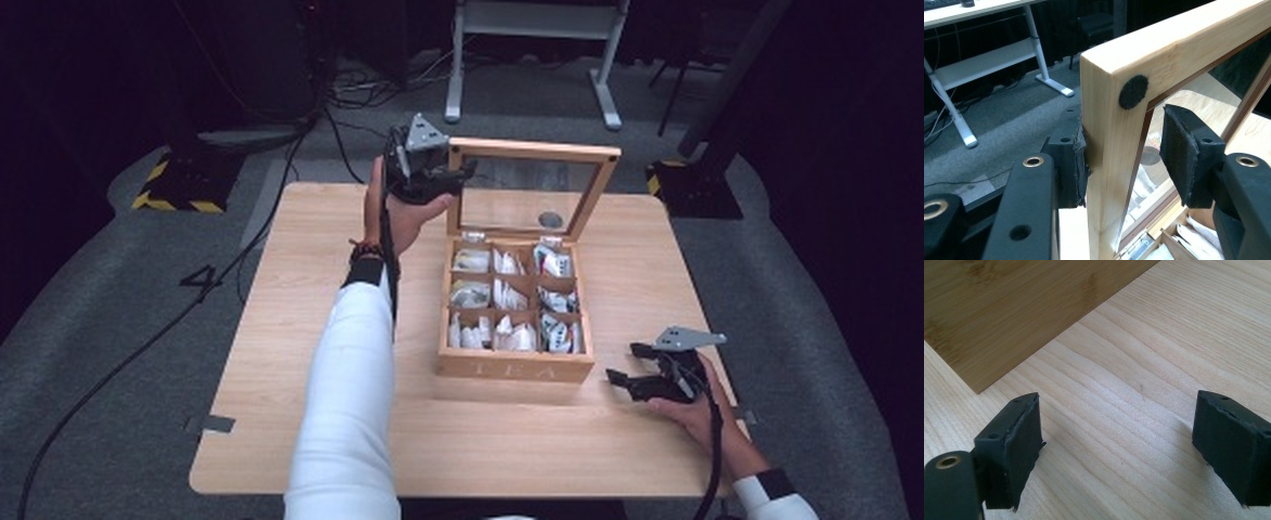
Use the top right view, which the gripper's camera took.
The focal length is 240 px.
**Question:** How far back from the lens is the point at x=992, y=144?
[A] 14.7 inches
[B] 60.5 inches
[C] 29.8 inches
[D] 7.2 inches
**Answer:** [B]

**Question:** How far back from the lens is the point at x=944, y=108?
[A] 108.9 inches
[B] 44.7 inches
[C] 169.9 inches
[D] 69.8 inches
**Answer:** [D]

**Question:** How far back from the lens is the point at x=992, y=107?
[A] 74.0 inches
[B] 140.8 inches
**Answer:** [A]

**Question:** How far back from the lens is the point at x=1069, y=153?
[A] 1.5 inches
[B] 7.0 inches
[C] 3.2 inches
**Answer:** [C]

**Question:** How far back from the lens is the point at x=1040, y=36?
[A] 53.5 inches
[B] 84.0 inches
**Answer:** [B]

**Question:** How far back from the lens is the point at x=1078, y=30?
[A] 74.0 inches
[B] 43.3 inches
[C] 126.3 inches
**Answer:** [A]

